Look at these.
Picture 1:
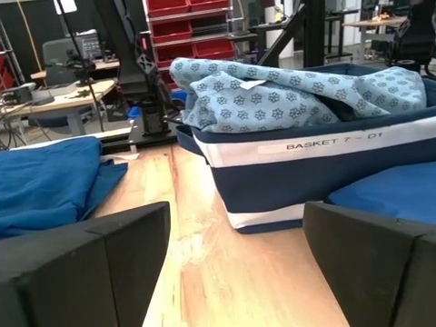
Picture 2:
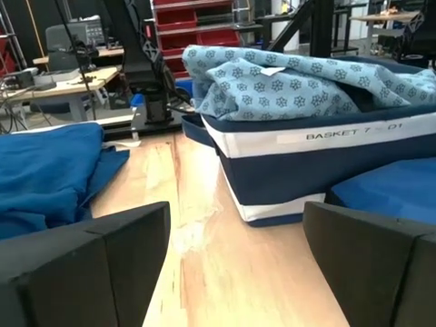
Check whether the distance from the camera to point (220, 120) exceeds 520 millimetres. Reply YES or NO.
NO
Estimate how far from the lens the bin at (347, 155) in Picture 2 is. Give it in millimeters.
260 millimetres
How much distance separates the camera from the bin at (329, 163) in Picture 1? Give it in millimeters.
274 millimetres
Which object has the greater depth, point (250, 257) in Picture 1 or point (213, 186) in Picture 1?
point (213, 186) in Picture 1
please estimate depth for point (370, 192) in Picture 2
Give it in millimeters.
258 millimetres
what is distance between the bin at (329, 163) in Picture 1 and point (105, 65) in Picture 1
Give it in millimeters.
3042 millimetres
